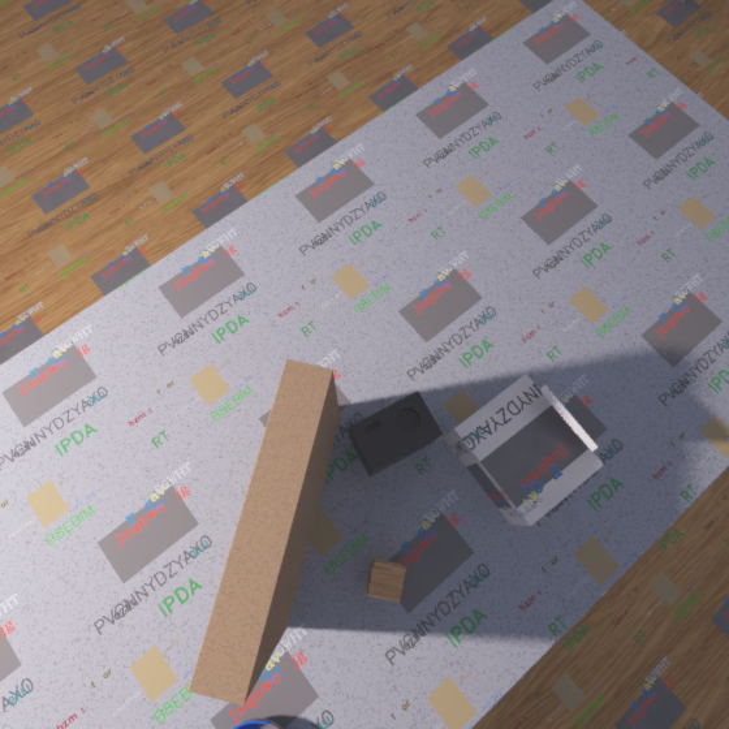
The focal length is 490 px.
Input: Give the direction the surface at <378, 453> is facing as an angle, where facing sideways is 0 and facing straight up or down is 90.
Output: roughly 90°
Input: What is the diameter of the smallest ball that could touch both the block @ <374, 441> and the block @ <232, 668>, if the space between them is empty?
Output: roughly 1.2 cm
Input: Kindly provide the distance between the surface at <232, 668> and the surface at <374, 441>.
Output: roughly 19.5 cm
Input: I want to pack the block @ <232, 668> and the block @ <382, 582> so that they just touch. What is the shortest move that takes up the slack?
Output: roughly 6.0 cm
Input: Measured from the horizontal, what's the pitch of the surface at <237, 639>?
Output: roughly 0°
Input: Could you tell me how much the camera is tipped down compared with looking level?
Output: roughly 74°
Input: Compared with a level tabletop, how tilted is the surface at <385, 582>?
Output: roughly 0°
